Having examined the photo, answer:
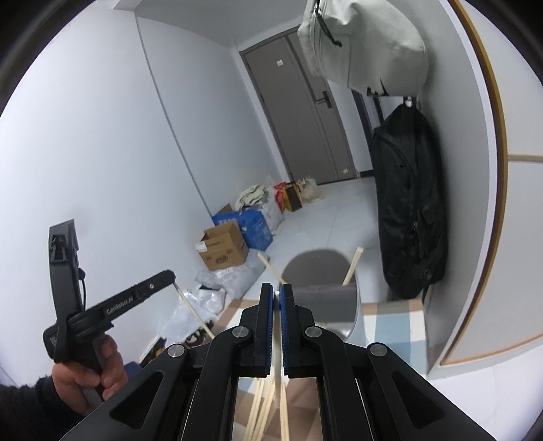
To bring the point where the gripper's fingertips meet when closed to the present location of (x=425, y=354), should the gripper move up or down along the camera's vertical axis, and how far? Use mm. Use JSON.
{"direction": "down", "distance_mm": 143}

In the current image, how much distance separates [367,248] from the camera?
44.44 inches

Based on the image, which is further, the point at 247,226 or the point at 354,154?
the point at 354,154

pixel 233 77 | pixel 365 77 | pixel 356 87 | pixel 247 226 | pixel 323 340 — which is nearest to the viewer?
pixel 323 340

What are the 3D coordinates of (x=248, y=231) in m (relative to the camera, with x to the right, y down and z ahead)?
(-0.188, -0.023, 1.363)

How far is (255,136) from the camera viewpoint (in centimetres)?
208.5

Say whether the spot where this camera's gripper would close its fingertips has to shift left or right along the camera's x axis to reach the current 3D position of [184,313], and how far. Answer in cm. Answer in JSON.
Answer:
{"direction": "left", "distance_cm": 46.3}

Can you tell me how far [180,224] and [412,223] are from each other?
118.4 cm

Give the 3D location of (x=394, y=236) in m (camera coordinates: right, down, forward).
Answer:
(0.246, 0.003, 0.392)

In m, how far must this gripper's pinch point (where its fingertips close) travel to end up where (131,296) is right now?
0.13

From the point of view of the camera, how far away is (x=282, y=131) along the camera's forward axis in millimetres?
2246

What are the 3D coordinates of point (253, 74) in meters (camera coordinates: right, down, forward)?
(-0.292, -1.896, 1.929)

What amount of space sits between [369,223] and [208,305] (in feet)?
3.77

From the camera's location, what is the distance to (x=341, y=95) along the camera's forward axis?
177.1 cm

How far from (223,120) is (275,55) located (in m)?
1.11

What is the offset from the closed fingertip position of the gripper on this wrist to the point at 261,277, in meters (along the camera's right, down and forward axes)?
(-0.101, 0.219, 1.117)

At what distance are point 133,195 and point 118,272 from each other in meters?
0.41

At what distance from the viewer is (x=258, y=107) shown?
6.925 ft

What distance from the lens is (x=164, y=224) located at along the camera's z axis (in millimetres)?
1070

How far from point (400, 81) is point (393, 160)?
5.85 inches

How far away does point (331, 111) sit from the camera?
1.92m

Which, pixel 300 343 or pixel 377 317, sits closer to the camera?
pixel 300 343

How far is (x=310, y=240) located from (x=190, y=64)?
71.30 inches

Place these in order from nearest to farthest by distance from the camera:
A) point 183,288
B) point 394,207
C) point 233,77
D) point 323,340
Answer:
point 323,340, point 394,207, point 183,288, point 233,77

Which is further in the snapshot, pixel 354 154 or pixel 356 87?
pixel 354 154

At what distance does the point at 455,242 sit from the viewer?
307mm

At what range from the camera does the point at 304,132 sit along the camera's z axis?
2.17 metres
